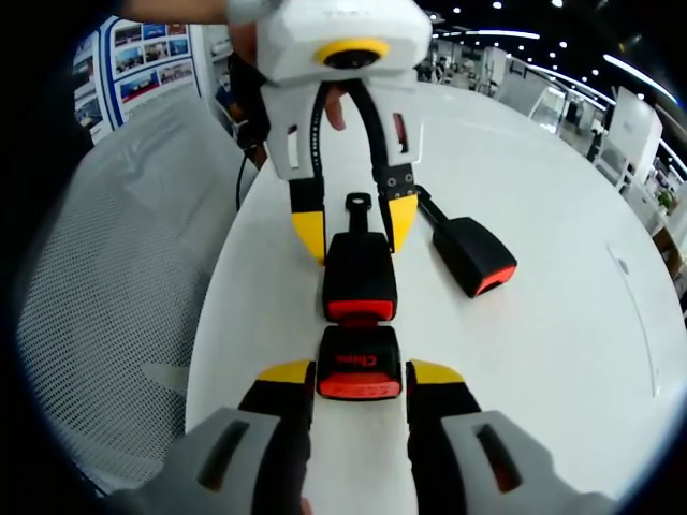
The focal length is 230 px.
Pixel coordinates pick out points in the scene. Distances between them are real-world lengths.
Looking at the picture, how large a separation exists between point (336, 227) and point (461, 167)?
8.80 inches

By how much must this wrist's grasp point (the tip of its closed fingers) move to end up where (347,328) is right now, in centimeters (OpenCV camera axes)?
(-0.6, -2.2, 0.6)

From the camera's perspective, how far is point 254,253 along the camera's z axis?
0.20 metres

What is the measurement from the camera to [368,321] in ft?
0.46

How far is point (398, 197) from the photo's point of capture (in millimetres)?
143

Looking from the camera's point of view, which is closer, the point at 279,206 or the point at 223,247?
the point at 223,247

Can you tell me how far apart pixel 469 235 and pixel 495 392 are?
0.414ft

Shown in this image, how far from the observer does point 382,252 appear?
164mm

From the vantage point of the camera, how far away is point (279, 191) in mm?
266

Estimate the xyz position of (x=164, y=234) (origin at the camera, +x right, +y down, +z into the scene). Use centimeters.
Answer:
(-18.8, -2.9, 17.2)

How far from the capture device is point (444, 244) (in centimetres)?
18.0

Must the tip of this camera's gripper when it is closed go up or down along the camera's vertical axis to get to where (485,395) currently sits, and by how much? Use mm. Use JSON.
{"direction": "down", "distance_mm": 29}

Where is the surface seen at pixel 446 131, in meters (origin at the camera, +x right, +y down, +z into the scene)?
(0.207, -0.285, 0.402)

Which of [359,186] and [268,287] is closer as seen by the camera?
[268,287]

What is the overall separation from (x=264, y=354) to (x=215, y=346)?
0.147ft

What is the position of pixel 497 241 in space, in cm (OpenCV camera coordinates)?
(12.4, -1.8, 16.3)

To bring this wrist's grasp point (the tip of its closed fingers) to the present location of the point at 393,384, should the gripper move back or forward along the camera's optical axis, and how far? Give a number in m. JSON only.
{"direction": "back", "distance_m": 0.019}

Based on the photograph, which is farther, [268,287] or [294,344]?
[268,287]

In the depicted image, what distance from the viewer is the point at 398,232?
0.522 feet

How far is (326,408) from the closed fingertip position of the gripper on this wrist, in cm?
3.5

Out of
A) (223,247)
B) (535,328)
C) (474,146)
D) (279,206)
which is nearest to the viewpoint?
(535,328)

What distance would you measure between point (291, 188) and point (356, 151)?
0.23m

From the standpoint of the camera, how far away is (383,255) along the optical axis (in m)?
0.16

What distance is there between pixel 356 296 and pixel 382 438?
93 millimetres

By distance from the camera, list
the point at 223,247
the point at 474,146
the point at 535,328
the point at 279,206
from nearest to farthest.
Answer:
1. the point at 535,328
2. the point at 223,247
3. the point at 279,206
4. the point at 474,146

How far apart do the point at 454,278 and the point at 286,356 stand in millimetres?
145

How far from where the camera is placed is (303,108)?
10.7 centimetres
